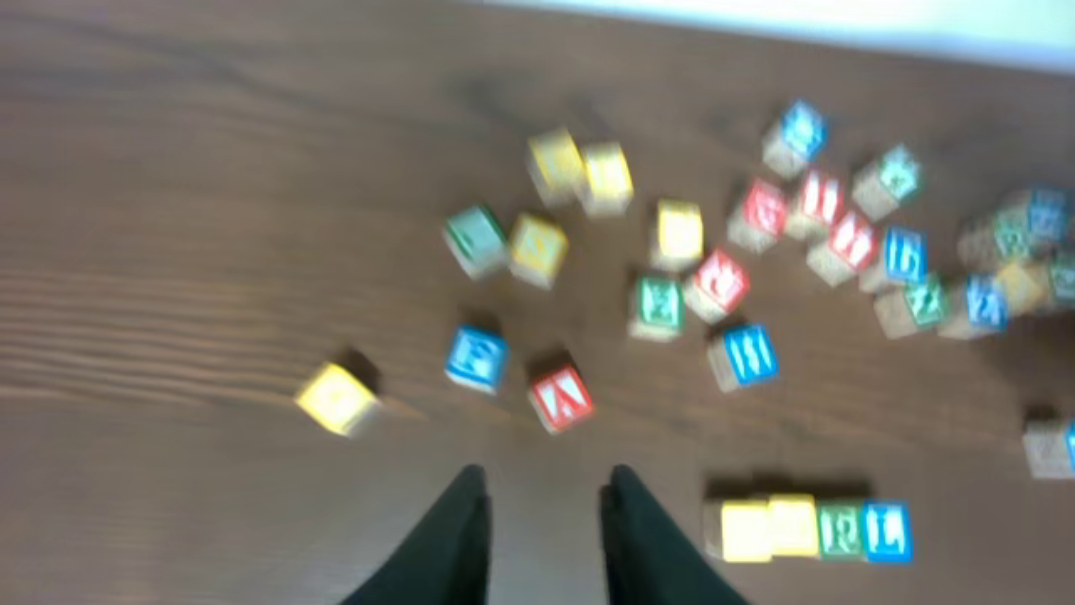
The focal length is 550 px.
Moving the yellow block at pixel (793, 511) over to the yellow cube at pixel (333, 397) requires a horizontal shift in the frame to the left.
In image terms, the vertical direction the yellow block at pixel (793, 511) must move to reach the yellow cube at pixel (333, 397) is up.
